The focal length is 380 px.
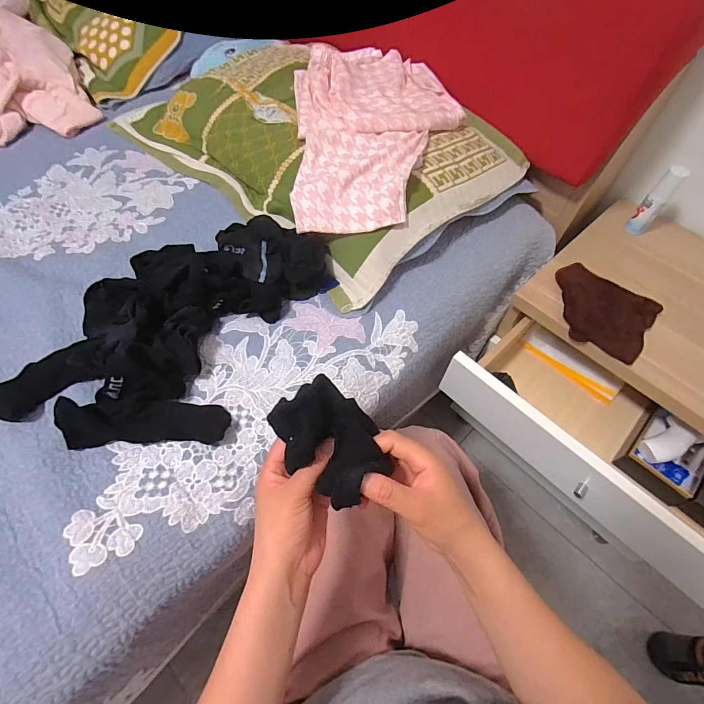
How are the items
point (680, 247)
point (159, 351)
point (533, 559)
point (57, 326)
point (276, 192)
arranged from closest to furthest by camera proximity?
point (159, 351) → point (57, 326) → point (276, 192) → point (680, 247) → point (533, 559)

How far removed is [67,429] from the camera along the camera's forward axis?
422 mm

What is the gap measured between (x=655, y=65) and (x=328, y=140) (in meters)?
0.447

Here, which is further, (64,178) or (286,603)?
(64,178)

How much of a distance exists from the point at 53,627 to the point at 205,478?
181mm

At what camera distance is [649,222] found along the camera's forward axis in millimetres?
686

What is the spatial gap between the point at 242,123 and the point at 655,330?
0.776 meters

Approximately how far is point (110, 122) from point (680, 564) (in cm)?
125.1

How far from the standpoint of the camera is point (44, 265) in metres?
0.601

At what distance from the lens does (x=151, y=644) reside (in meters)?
0.481

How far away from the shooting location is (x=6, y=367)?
0.503m

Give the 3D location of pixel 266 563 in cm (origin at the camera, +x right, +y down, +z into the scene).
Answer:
(-6.8, 16.7, 29.9)

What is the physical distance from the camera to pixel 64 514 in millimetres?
403

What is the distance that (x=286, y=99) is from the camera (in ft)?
2.286

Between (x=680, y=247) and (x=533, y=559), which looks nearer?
(x=680, y=247)

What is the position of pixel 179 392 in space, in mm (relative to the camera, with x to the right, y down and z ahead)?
(-215, 51, 471)

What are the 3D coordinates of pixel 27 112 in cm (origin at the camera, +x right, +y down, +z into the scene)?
(-66.9, -49.3, 77.8)

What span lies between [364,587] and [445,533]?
216mm

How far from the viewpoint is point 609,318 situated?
574 millimetres

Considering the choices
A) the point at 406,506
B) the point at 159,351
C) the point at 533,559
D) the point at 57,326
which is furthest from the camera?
the point at 533,559

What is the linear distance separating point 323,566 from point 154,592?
18.0 centimetres

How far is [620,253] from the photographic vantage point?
692 millimetres
